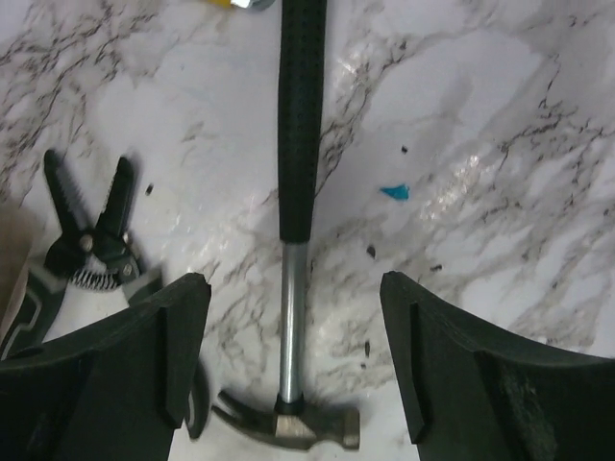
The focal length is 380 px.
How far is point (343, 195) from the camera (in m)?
0.187
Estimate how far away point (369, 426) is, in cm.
21.5
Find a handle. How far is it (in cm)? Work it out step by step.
Location: (304, 16)
Endpoints: (278, 120), (320, 122)
Size in pixels = √((320 - 278)² + (122 - 120)²) = 42 px
Real size ≈ 1.9 cm
Depth = focal length · real size / size in pixels = 380 · 1.9 / 42 = 17.2 cm
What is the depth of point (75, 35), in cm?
18.1
